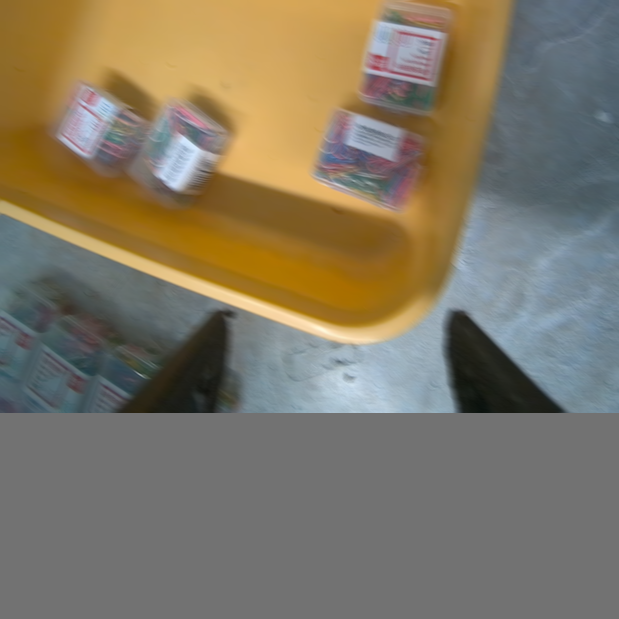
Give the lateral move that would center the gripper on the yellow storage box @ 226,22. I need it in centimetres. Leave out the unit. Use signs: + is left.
9.4
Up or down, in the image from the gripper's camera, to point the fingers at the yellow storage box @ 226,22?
up
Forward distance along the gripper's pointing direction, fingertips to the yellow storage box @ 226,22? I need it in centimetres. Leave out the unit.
20.9
